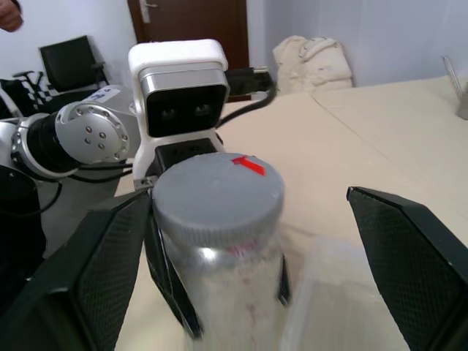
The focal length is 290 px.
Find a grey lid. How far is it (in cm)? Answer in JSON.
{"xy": [213, 202], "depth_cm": 9.6}
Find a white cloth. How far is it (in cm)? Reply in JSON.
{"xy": [312, 65], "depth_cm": 111.3}
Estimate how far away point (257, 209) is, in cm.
9.2
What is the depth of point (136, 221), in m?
0.084
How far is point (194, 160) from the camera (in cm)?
12.9
